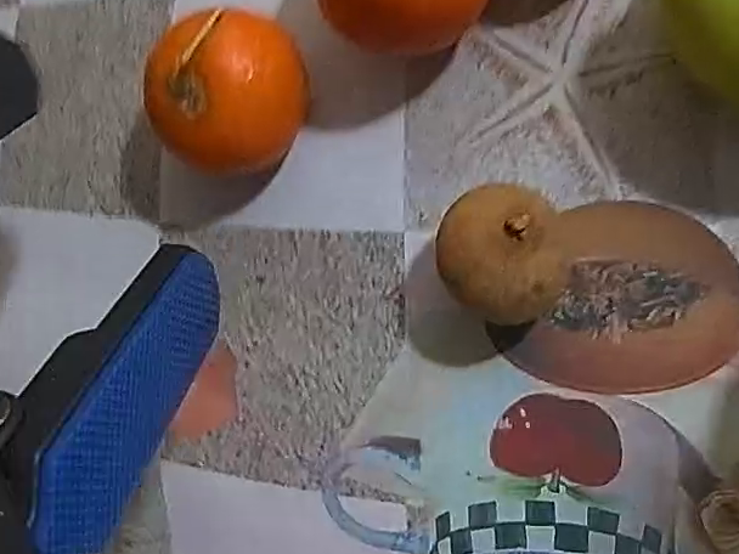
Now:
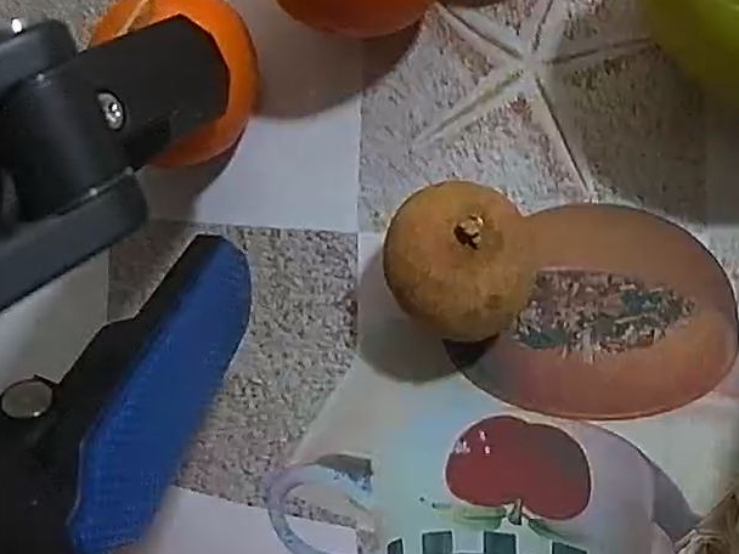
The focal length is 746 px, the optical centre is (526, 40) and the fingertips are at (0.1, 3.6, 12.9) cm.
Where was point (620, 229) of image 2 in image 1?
[643, 222]
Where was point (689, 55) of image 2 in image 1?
[705, 70]
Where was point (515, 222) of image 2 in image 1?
[552, 218]
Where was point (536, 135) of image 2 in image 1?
[566, 141]
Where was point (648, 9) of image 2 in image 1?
[668, 30]
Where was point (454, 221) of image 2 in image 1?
[503, 218]
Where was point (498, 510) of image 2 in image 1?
[538, 480]
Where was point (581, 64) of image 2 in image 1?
[605, 77]
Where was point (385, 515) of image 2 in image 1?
[434, 490]
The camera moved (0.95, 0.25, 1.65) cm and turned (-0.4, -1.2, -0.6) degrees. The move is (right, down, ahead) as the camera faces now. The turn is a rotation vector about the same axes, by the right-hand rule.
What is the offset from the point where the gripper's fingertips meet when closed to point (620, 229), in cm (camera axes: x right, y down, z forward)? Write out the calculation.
Match in image 1: (643, 222)
Lens distortion: small
With the camera's turn undone = (643, 222) rotated by (0.4, 1.2, 0.6) degrees = (657, 218)
Shift in x = 657 - 620 = 37 px
Pixels from centre = 657 - 526 = 131 px
Depth = (focal length * move right - pixels from centre * move ahead) / shift = (746 * 0.95 - 131 * 1.65) / 37 = (708.7 - 216.15) / 37 = 492.55 / 37 = 13.3 cm
Right of the camera = (x - centre x) * depth / focal length = (620 - 526) * 13.3 / 746 = 1.7 cm
Down from the camera = (y - centre y) * depth / focal length = (229 - 40) * 13.3 / 746 = 3.4 cm
Offset = (right, down, depth) - fingertips = (1.7, 3.4, 13.3) - (0.1, 3.6, 12.9) = (1.6, -0.2, 0.4) cm
Is that point where the fingertips would close? yes
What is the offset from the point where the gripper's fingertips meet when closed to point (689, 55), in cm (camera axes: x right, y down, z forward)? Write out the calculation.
Match in image 1: (705, 70)
Lens distortion: small
With the camera's turn undone = (705, 70) rotated by (0.4, 1.2, 0.6) degrees = (721, 67)
Shift in x = 721 - 689 = 32 px
Pixels from centre = 721 - 526 = 195 px
Depth = (focal length * move right - pixels from centre * move ahead) / shift = (746 * 0.95 - 195 * 1.65) / 32 = (708.7 - 321.75) / 32 = 386.95 / 32 = 12.1 cm
Right of the camera = (x - centre x) * depth / focal length = (689 - 526) * 12.1 / 746 = 2.6 cm
Down from the camera = (y - centre y) * depth / focal length = (55 - 40) * 12.1 / 746 = 0.2 cm
Offset = (right, down, depth) - fingertips = (2.6, 0.2, 12.1) - (0.1, 3.6, 12.9) = (2.5, -3.4, -0.8) cm
Is that point where the fingertips would close? no
